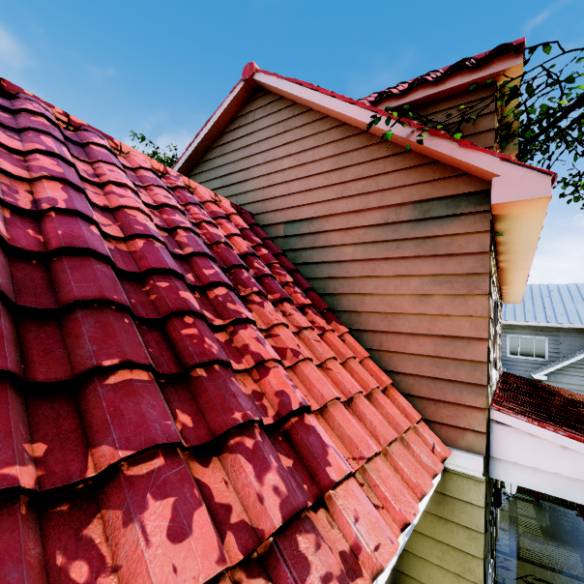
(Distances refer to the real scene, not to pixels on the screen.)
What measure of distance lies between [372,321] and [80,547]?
12.3 ft

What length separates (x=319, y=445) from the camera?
1944 millimetres

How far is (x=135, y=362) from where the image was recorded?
1454 millimetres

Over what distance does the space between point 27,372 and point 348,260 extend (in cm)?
397

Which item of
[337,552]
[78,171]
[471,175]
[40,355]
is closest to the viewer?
[40,355]

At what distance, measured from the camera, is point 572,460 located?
299 centimetres

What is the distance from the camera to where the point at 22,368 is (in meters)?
1.18

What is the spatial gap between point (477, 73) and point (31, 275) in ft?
18.1

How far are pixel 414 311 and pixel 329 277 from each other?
1.34 m

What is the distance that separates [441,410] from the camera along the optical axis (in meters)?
3.62

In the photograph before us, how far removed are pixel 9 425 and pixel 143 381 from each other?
510mm

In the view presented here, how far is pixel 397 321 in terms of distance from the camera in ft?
13.3

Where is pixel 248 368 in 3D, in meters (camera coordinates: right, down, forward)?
(-0.31, 0.55, 2.18)

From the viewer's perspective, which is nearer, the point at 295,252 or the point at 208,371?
the point at 208,371

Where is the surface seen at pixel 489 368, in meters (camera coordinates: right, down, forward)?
(2.23, 0.87, 3.53)

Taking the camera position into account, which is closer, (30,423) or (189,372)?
(30,423)

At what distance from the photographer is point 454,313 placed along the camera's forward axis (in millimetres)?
3694

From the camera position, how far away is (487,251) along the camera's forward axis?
11.9ft

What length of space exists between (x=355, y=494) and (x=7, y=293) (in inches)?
81.4

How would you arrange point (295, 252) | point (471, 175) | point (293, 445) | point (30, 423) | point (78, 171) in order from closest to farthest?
point (30, 423)
point (293, 445)
point (78, 171)
point (471, 175)
point (295, 252)

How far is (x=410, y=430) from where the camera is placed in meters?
3.09

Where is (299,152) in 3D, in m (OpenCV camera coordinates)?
(0.12, -2.45, 5.45)

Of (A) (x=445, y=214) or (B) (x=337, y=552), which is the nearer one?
(B) (x=337, y=552)
